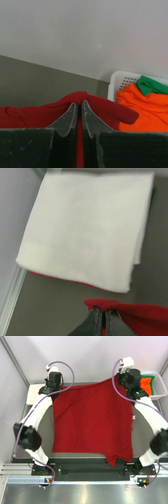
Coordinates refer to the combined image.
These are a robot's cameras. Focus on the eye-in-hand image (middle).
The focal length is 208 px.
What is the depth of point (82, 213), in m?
0.414
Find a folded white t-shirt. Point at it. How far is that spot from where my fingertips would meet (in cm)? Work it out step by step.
Where the fingertips would meet: at (104, 309), depth ~ 14.9 cm
Folded white t-shirt: at (86, 228), depth ~ 40.6 cm
Ahead = object depth - fingertip depth = 40.6 - 14.9 = 25.7 cm
Right of the fingertips ~ -3.3 cm
Down from the fingertips ~ -12.4 cm
Total distance = sqrt(ahead**2 + right**2 + down**2) = sqrt(25.7**2 + (-3.3)**2 + (-12.4)**2) = 28.7 cm
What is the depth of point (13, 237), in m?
0.498
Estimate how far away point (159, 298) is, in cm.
37.3
